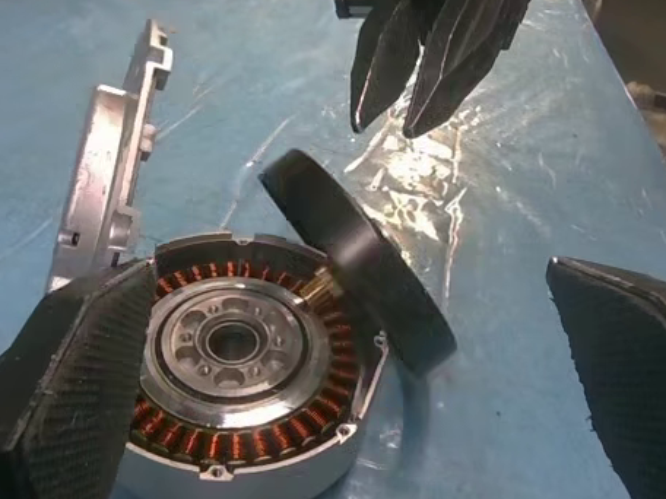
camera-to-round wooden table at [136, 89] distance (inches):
round wooden table not found
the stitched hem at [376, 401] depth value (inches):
not found
